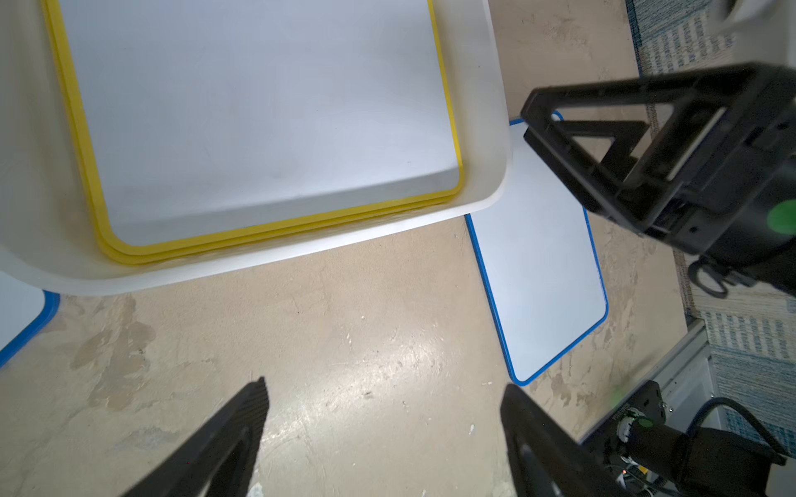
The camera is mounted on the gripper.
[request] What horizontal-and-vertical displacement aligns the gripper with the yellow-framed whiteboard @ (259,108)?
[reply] Correction is 105 millimetres to the left and 76 millimetres up.
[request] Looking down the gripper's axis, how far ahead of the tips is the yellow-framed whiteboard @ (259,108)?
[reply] About 194 millimetres, forward only.
